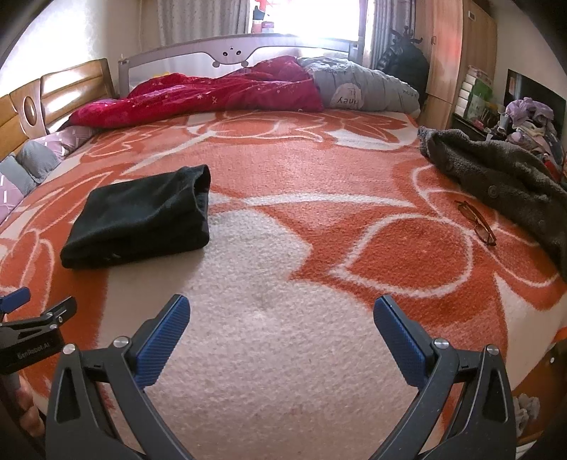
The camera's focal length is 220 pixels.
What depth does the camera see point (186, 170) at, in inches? 11.1 in.
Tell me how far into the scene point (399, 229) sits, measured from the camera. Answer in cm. 29.8 cm.
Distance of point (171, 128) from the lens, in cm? 67.7 cm.
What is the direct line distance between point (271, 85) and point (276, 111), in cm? 12.7 cm.
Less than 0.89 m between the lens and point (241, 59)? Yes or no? No.
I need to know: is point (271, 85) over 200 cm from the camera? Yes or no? No.
